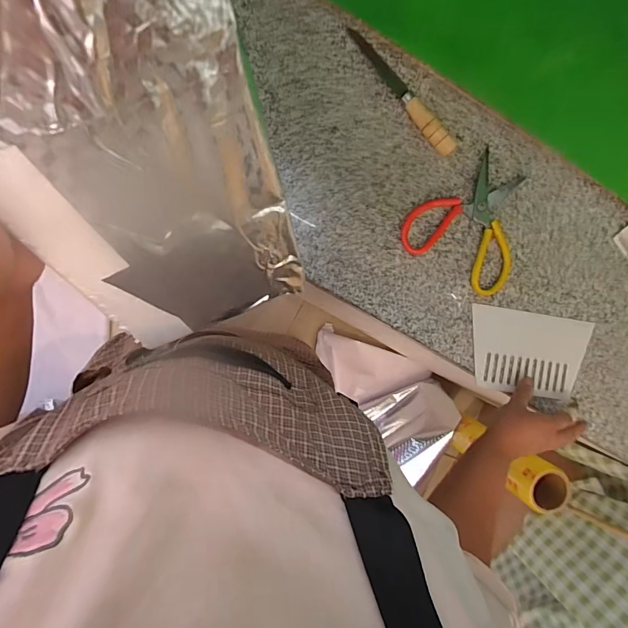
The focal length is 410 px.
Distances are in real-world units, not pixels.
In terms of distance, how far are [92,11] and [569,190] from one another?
66.1 centimetres

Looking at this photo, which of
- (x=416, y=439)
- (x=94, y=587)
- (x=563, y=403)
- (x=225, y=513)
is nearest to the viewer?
(x=94, y=587)

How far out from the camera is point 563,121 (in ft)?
2.076

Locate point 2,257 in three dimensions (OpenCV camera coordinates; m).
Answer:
(-0.144, -0.026, 0.188)

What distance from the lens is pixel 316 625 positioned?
0.204 m

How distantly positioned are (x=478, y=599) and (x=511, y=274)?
0.452m

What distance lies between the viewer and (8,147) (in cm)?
15.7

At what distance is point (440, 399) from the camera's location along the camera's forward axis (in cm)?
132.2

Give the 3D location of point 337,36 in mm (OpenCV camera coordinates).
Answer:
(32, -371, 543)

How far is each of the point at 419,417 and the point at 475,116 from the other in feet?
3.146

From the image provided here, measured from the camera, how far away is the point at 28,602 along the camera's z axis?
164mm

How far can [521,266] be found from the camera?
0.595 m

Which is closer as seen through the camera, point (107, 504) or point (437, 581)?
point (107, 504)

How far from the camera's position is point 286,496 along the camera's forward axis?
24.8 centimetres

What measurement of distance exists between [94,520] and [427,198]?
0.531 m

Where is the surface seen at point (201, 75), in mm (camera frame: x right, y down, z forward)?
(-45, -96, 164)

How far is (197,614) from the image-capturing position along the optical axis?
18.3 centimetres

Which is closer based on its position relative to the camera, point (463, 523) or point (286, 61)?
point (463, 523)

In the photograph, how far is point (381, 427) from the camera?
135.3cm

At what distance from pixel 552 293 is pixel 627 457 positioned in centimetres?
28.0

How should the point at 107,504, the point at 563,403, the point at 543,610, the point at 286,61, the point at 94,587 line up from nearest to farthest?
1. the point at 94,587
2. the point at 107,504
3. the point at 286,61
4. the point at 563,403
5. the point at 543,610

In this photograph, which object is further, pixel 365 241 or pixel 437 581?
pixel 365 241

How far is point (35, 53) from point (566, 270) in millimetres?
670
